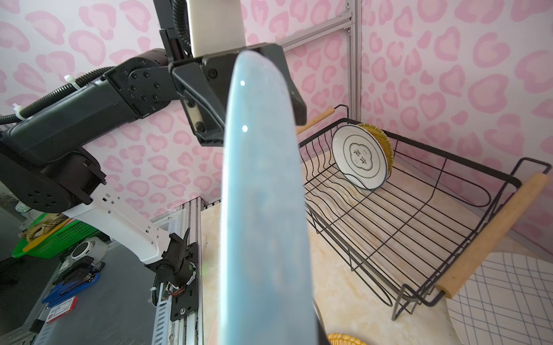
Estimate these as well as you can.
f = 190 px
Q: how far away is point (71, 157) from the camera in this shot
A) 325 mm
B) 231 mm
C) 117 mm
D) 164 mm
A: A)
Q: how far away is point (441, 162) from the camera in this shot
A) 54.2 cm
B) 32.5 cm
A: A)
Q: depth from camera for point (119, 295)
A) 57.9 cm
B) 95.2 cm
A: A)
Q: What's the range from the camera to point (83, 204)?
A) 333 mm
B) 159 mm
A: A)
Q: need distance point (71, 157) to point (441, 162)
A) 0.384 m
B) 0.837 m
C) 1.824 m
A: B)
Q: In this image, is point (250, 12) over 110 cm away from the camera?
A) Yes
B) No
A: B)
